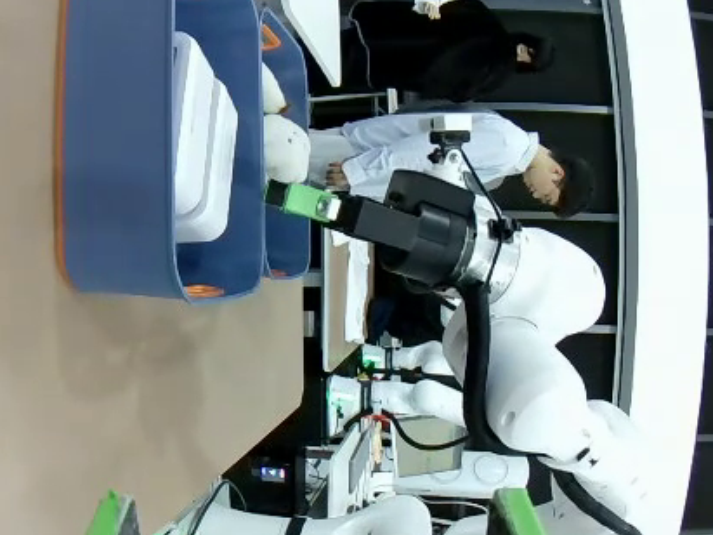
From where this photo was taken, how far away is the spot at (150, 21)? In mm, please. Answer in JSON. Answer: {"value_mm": 387}
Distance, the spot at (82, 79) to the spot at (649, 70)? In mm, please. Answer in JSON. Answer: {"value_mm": 4892}
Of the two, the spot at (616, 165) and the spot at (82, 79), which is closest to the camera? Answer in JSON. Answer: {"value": "spot at (82, 79)"}
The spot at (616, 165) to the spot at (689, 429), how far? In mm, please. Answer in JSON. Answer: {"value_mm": 2114}
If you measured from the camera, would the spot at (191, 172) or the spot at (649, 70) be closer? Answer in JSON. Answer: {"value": "spot at (191, 172)"}
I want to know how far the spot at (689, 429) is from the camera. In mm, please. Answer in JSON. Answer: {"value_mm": 4140}
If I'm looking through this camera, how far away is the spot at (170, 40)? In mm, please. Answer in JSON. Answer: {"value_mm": 386}
